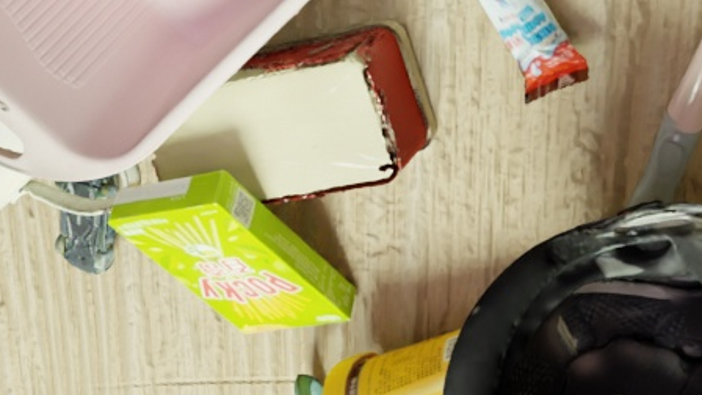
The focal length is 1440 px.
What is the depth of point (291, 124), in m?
0.834
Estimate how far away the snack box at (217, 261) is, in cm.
90.5
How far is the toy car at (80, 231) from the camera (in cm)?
99.8
